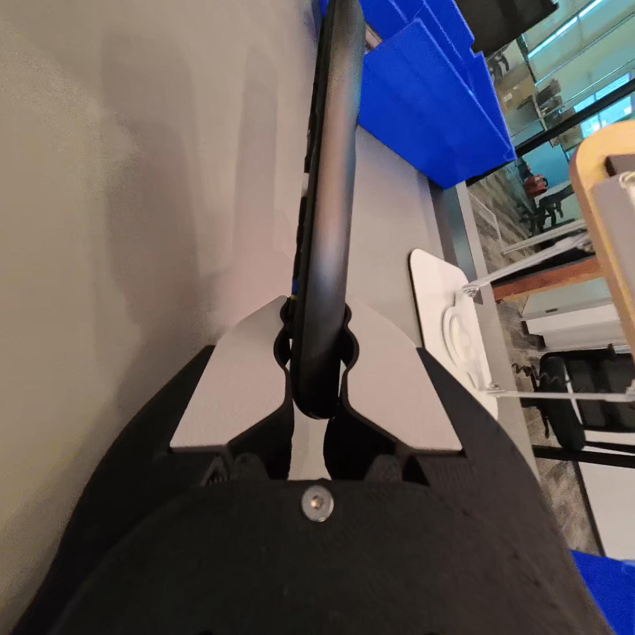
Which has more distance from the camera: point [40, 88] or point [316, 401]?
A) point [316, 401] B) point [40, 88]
B)
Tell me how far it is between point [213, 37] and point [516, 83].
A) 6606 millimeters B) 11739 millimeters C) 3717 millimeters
A)
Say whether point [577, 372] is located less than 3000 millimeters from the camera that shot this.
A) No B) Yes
B)
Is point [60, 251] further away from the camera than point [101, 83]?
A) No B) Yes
A)
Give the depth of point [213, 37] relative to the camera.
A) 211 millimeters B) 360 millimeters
A)
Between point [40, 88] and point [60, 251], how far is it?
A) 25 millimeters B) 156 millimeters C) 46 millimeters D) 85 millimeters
D)
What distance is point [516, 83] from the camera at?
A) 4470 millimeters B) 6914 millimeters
A)
